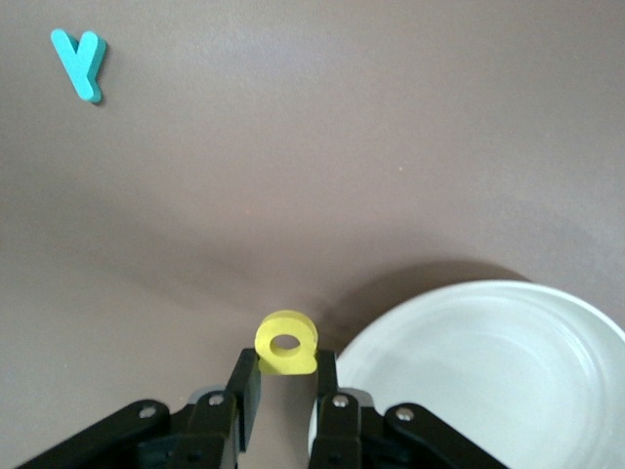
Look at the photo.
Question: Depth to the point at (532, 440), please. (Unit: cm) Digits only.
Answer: 24.0

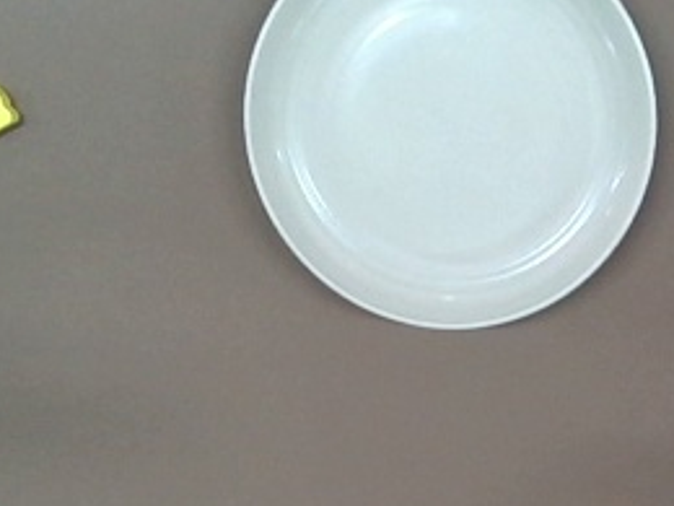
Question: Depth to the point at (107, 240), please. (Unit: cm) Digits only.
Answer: 55.8

